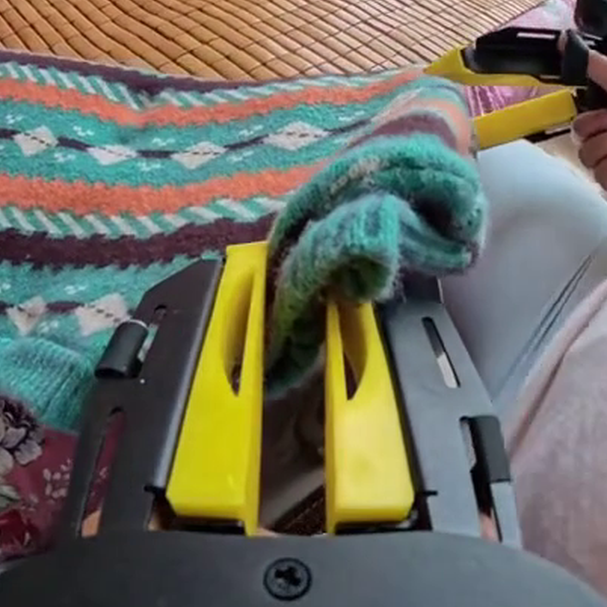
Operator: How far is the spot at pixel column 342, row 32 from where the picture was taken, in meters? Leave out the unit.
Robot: 0.597
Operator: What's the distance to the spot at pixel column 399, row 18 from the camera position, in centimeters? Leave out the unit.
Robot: 64.1
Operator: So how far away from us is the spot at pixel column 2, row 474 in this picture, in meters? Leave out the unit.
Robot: 0.311
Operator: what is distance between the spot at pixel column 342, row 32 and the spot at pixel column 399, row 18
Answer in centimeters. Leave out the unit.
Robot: 13.9
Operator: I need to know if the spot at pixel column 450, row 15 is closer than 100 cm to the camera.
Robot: Yep.
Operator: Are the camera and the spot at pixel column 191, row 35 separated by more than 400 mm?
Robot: Yep.
